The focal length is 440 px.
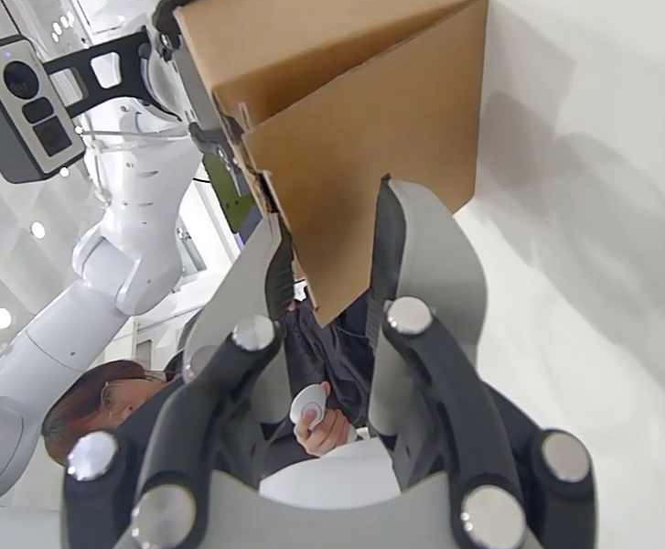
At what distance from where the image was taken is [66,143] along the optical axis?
21.9cm

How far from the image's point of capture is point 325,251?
134 millimetres

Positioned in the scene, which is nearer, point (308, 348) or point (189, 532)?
point (189, 532)

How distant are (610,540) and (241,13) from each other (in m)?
0.240

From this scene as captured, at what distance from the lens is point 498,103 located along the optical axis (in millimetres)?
121

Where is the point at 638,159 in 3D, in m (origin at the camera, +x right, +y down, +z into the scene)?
(0.061, -0.023, 0.081)

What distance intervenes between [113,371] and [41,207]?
6.343 meters

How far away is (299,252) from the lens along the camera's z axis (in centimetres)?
12.9

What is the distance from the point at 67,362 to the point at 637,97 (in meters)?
0.654

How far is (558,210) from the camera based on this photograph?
0.379 feet

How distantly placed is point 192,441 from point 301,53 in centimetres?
8.7

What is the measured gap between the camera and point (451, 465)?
0.068 m

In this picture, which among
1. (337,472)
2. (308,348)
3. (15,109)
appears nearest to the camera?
(15,109)

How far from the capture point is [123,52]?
0.839 feet

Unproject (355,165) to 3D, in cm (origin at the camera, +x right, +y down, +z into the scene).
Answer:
(0.5, -3.1, 12.0)

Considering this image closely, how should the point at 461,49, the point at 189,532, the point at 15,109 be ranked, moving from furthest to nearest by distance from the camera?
the point at 15,109 > the point at 461,49 > the point at 189,532

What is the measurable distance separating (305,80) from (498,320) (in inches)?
5.58

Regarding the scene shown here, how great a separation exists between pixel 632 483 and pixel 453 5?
15.7 cm

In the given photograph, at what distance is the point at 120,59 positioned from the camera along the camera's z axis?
25.7 centimetres

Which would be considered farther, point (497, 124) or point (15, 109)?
point (15, 109)

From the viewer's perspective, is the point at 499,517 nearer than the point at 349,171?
Yes

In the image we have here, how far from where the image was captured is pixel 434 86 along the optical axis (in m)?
0.115

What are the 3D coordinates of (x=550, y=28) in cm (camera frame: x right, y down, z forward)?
(4.8, -5.4, 8.7)
